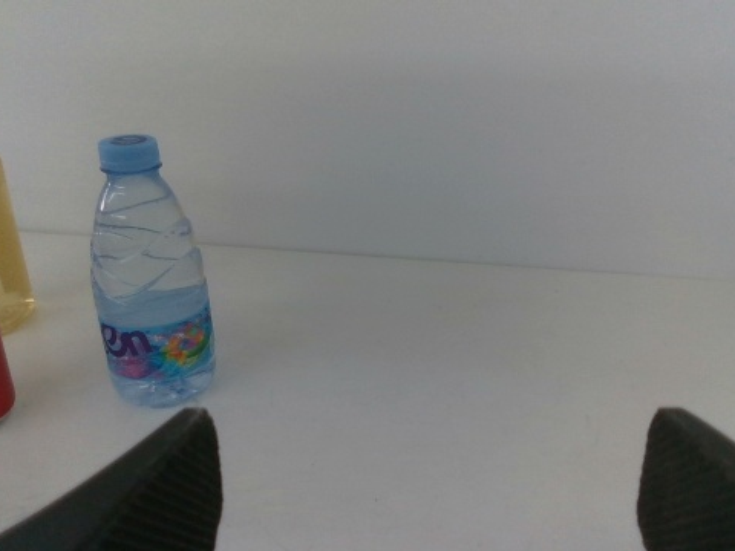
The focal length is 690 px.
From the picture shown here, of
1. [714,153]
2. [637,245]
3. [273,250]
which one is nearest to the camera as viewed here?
[714,153]

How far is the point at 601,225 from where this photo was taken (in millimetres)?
620

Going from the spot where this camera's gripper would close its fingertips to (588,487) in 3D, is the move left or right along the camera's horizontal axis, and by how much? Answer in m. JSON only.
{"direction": "right", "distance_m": 0.112}

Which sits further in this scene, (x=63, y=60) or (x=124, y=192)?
(x=63, y=60)

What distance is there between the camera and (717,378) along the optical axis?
1.582 ft

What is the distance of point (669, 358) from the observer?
50.5cm

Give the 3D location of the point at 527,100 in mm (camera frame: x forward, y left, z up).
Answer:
(581, -135, 148)

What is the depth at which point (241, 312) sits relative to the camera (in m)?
0.561

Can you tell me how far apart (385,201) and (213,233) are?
17.7 centimetres

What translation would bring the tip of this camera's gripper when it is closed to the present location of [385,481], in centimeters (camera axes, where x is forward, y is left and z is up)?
(26.5, 0.1, -8.2)

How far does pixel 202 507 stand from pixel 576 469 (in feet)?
1.076

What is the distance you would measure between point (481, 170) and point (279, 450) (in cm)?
32.5

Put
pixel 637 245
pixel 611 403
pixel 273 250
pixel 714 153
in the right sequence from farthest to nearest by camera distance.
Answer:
pixel 273 250
pixel 637 245
pixel 714 153
pixel 611 403

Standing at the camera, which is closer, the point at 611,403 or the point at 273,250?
the point at 611,403

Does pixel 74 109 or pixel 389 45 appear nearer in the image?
pixel 389 45

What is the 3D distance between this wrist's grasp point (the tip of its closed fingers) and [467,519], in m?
0.261

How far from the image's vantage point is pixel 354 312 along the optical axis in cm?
56.3

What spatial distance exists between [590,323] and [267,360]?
25.7cm

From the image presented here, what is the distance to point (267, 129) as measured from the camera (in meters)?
0.631

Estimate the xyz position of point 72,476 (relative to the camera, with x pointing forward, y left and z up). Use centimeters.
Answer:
(38.7, 16.2, -11.1)

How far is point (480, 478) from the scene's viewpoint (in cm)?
38.7

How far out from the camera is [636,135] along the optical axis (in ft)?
1.902

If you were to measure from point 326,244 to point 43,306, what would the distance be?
25.2 cm

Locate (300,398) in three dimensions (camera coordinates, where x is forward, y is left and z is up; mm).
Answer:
(454, 44, -81)

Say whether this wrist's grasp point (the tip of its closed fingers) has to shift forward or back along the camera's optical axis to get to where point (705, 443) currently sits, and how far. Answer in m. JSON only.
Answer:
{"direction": "back", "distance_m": 0.019}

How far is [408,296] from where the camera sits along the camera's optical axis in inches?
23.33

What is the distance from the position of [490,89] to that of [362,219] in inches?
6.57
